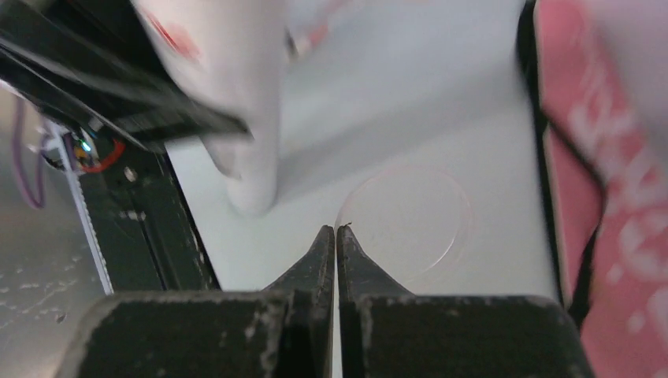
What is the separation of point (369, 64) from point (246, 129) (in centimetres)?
40.6

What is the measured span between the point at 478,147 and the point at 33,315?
2.149ft

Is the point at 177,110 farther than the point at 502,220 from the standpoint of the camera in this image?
No

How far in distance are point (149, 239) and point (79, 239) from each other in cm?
9.2

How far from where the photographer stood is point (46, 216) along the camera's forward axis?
456mm

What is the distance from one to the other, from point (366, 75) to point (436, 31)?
0.499 ft

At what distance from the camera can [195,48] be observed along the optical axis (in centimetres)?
14.2

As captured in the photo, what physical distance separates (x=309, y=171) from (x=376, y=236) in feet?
0.45

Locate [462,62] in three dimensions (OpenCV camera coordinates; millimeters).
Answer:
(210, -213, 566)

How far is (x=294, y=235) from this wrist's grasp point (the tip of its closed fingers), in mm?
335

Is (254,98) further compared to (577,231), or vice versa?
(577,231)

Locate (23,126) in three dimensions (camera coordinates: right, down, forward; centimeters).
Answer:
(-45.3, -9.1, 48.5)

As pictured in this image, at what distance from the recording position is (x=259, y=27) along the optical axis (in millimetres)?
136

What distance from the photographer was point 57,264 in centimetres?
44.2

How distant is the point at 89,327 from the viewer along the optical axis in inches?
1.31

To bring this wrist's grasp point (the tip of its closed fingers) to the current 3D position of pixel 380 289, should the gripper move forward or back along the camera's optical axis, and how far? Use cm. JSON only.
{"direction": "back", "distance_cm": 6.9}

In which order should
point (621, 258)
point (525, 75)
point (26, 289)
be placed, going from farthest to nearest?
1. point (525, 75)
2. point (621, 258)
3. point (26, 289)

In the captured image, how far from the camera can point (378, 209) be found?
19.46 inches

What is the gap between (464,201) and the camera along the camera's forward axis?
50.7cm

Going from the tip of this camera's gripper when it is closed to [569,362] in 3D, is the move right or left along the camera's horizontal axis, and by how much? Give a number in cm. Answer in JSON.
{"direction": "right", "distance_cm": 2.2}

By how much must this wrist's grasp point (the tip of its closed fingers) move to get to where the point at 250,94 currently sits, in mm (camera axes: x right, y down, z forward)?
(-43, -67, 25)

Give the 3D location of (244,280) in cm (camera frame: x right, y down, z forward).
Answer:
(-12.5, 12.3, 45.7)

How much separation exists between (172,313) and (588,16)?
773 mm

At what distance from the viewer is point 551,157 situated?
518mm

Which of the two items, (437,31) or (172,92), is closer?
(172,92)

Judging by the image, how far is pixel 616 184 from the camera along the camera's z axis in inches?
20.09

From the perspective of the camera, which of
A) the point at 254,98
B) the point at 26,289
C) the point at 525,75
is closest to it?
the point at 254,98
